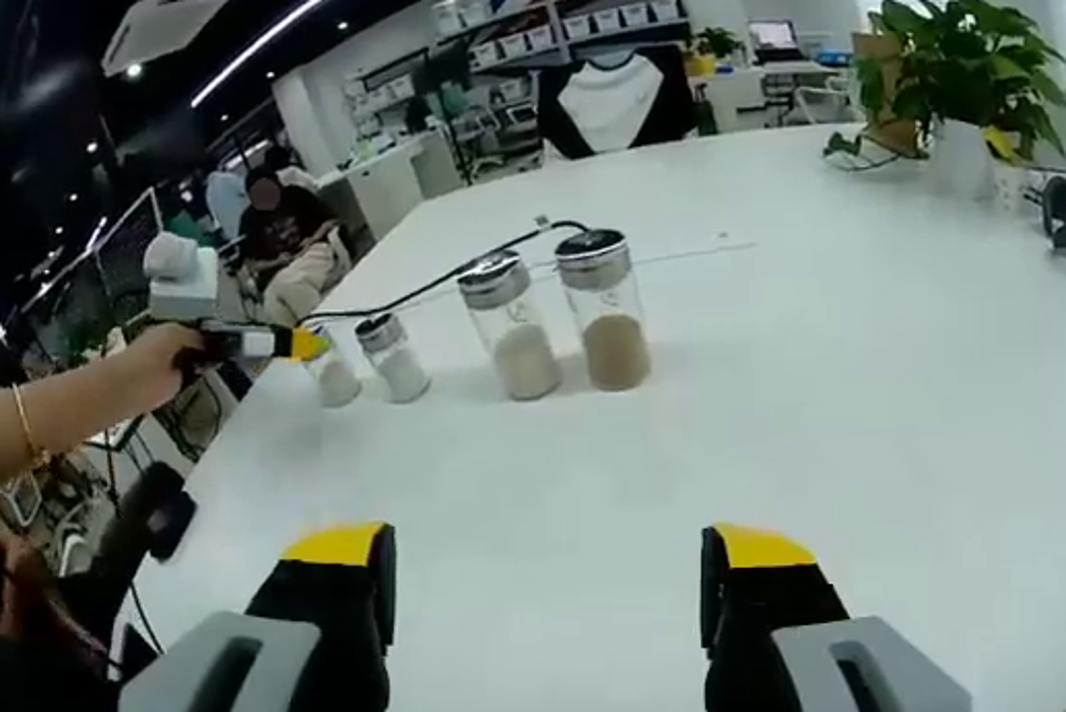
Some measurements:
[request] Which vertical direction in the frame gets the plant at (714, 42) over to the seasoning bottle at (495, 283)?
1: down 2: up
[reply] 1
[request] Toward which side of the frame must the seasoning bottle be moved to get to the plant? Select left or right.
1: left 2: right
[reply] 2
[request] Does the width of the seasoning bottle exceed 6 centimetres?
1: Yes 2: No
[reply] 2
